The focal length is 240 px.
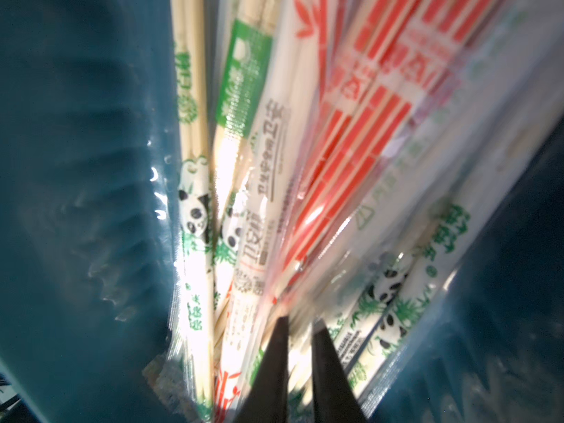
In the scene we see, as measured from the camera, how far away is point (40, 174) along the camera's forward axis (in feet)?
0.257

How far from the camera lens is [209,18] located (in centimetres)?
6.3

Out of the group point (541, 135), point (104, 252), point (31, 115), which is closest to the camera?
point (541, 135)

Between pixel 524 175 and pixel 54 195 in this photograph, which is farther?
pixel 54 195

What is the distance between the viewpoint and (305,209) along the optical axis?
0.070 metres

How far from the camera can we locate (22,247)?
0.264ft

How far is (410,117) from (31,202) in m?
0.114

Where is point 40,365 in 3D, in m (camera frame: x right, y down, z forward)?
(-0.093, 0.055, 0.096)

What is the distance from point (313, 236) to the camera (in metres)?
0.072

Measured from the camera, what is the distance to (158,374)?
0.469ft

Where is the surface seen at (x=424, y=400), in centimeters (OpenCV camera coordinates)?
(6.0, 7.4, 10.0)

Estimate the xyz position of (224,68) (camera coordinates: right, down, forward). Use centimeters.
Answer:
(-1.6, -3.7, 6.5)

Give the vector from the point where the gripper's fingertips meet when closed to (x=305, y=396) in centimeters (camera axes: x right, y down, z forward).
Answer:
(0.7, 3.7, 2.2)

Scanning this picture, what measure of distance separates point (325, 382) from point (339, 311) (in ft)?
0.077

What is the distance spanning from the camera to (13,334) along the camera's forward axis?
0.281 ft

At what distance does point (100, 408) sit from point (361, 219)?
0.152 meters

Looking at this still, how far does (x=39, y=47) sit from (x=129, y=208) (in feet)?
0.190

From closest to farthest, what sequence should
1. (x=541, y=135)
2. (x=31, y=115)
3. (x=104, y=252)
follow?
(x=541, y=135) < (x=31, y=115) < (x=104, y=252)

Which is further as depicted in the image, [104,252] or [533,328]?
[104,252]

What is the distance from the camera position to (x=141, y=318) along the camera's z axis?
13.5 centimetres

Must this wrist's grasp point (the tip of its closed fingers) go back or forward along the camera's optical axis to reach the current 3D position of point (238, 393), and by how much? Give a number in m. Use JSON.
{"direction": "forward", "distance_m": 0.022}

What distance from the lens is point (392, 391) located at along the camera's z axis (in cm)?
11.1

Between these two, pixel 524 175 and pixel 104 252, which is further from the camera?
pixel 104 252

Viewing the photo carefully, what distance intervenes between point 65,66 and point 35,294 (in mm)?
74

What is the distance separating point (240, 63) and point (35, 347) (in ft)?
0.395

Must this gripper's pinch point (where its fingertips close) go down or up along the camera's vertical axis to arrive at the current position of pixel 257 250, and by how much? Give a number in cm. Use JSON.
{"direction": "up", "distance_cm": 3.6}

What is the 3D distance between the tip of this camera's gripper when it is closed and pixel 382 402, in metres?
0.062
